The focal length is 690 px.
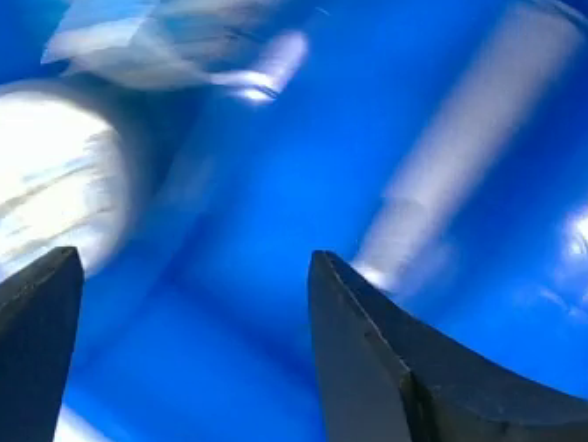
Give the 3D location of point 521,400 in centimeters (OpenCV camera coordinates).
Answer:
(2.3, 1.8, 7.4)

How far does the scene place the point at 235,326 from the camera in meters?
0.281

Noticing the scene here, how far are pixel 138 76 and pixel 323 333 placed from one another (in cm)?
11.9

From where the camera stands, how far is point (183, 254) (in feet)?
0.893

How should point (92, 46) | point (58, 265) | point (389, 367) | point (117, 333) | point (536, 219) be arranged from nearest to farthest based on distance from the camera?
point (389, 367) → point (58, 265) → point (92, 46) → point (117, 333) → point (536, 219)

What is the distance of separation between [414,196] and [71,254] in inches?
5.84

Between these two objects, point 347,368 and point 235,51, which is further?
point 235,51

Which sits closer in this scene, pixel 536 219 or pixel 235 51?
pixel 235 51

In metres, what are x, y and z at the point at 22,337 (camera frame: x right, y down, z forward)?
(-0.042, 0.018, 0.105)

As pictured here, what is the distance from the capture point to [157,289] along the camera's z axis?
26.5cm

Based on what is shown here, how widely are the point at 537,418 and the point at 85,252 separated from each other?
0.164 metres

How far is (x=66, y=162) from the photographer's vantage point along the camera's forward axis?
199 millimetres

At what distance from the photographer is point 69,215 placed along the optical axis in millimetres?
204

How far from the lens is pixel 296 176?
0.850 feet

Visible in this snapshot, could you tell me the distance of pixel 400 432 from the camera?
77 millimetres

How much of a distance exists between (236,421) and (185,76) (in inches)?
4.57

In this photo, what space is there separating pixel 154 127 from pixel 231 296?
0.083m

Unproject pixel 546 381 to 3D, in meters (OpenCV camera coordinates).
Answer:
(0.092, 0.059, 0.269)

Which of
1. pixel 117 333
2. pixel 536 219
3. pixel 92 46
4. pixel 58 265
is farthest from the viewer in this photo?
pixel 536 219

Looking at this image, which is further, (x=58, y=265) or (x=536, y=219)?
(x=536, y=219)

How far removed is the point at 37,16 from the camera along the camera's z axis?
0.196 meters

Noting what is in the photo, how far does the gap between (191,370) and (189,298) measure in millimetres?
40

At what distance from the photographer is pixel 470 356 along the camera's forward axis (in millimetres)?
94
